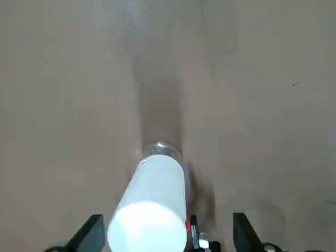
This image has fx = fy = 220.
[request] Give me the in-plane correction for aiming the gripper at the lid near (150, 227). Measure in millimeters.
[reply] 14 mm to the left, 11 mm down.
